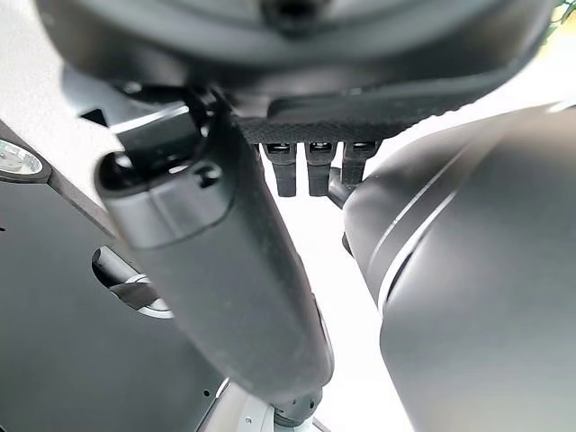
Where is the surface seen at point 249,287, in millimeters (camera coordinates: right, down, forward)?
(-10, 17, 72)

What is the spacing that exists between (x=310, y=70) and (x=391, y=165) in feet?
0.305

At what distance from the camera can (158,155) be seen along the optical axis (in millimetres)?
60

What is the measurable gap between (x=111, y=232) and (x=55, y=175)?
0.676ft

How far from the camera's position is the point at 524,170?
0.081 m

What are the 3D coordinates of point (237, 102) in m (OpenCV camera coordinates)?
(-0.011, -0.027, 0.061)

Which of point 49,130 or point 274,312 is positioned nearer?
point 274,312

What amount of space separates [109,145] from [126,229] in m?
0.689

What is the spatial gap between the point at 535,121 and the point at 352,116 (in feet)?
0.212

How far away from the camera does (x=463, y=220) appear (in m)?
0.089

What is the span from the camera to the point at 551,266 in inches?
2.64

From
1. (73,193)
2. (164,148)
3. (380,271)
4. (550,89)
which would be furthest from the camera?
(73,193)

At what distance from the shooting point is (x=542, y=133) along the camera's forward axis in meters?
0.082

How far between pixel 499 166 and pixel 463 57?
51mm

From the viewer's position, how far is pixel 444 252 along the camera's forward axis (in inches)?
3.50

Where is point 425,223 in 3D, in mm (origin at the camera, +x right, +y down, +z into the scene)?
(50, 0, 98)

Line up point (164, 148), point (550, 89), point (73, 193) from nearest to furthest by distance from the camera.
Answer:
point (164, 148) < point (550, 89) < point (73, 193)

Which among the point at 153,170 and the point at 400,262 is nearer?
the point at 153,170

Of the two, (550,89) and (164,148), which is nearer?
(164,148)

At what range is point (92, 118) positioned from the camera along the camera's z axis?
0.056m

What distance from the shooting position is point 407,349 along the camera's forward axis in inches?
3.55

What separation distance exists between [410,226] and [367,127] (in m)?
0.045

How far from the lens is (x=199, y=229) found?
0.062m
